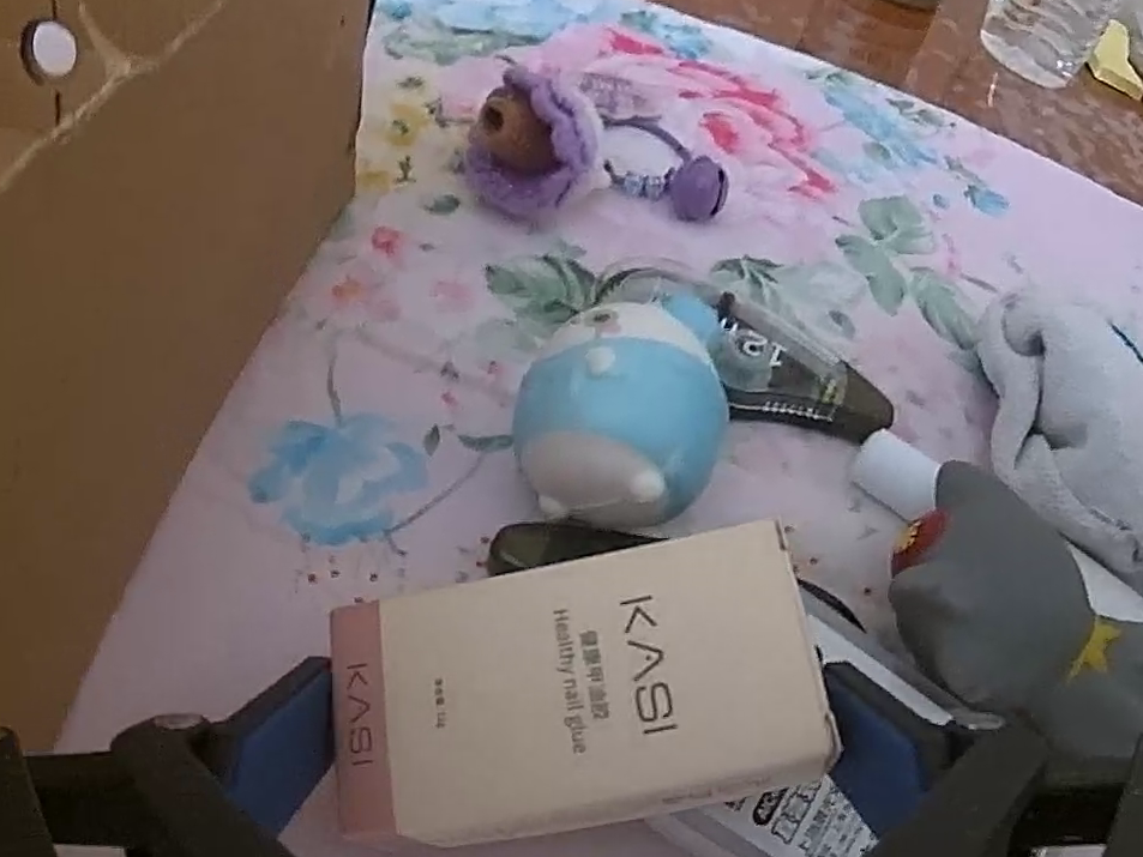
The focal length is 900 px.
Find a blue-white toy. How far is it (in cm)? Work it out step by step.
Pixel: (621, 410)
Endpoints: (609, 303), (629, 525)
Span in the image = sqrt((629 - 609)^2 + (525 - 303)^2) = 223 px
Physical span: about 4.7 cm
Distance = focal length * physical span / span in the image = 900 * 4.7 / 223 = 19.0 cm
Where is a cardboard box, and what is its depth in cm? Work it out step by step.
Pixel: (635, 681)
Endpoints: (337, 745), (813, 646)
Span in the image = sqrt((813 - 337)^2 + (745 - 646)^2) = 486 px
Physical span: about 7.4 cm
Distance = focal length * physical span / span in the image = 900 * 7.4 / 486 = 13.7 cm
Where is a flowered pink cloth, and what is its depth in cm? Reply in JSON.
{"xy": [354, 470], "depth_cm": 20.1}
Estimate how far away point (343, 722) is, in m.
0.131
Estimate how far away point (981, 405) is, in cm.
25.4
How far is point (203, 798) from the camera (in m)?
0.076
